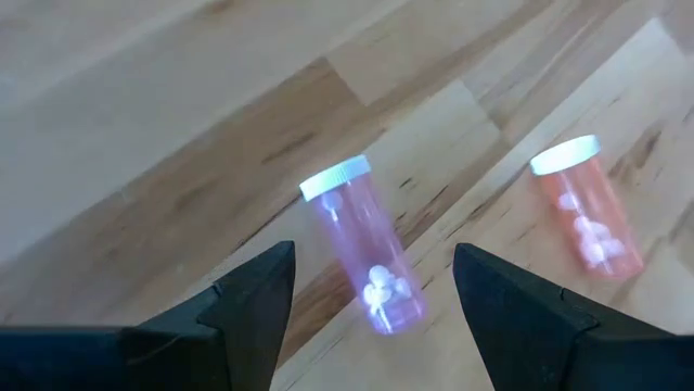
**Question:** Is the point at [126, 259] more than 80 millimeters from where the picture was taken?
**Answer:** Yes.

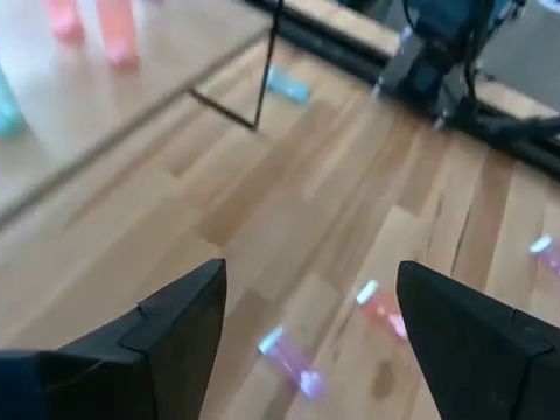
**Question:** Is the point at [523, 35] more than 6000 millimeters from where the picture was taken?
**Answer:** No.

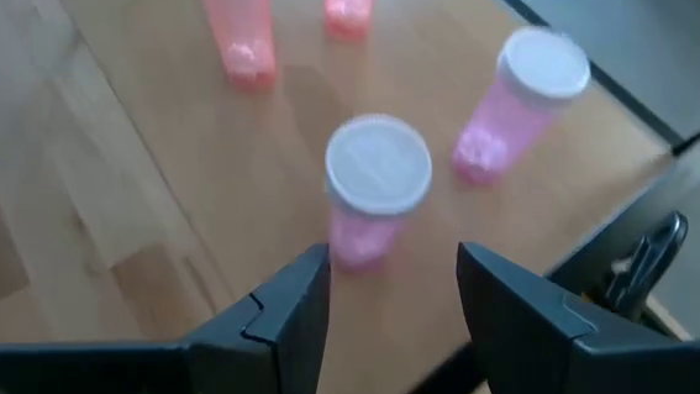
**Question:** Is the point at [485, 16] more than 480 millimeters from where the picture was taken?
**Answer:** No.

